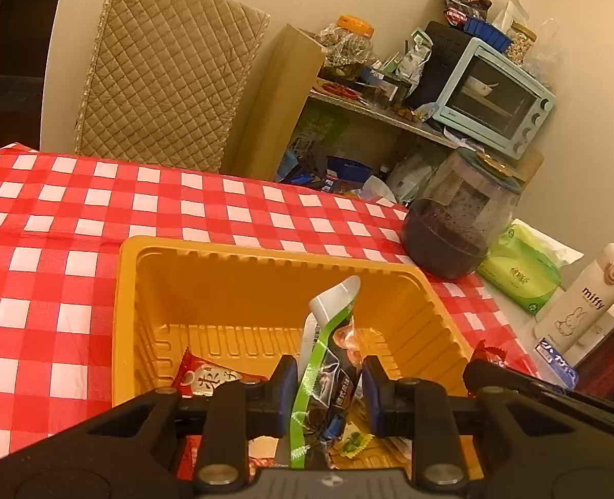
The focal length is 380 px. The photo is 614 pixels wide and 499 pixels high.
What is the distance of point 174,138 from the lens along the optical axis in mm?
984

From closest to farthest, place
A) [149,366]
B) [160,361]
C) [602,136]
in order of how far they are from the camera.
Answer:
[149,366] → [160,361] → [602,136]

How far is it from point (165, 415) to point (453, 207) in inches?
17.23

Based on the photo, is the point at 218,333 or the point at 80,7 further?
the point at 80,7

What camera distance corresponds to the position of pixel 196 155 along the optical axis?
40.65 inches

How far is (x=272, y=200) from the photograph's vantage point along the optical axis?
49.7 cm

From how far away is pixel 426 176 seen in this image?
1245mm

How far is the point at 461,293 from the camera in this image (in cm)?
49.4

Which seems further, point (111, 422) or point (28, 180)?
point (28, 180)

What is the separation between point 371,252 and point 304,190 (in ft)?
0.464

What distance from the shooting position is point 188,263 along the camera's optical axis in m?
0.277

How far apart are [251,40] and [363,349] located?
864 mm

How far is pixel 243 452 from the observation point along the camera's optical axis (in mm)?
66

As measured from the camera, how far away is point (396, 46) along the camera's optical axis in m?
1.186

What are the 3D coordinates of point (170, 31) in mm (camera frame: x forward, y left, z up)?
(809, 349, 547)

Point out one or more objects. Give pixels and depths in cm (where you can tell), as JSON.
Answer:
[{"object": "red snack pack", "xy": [205, 380]}, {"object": "tall green-and-black snack packet", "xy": [329, 357]}, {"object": "yellow plastic tray", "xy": [269, 275], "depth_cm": 30.7}, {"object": "red-and-white checked tablecloth", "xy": [33, 234], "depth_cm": 29.6}]

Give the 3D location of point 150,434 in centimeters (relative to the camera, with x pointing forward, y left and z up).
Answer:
(7.0, 3.4, -3.9)

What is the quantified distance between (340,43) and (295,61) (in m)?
0.160
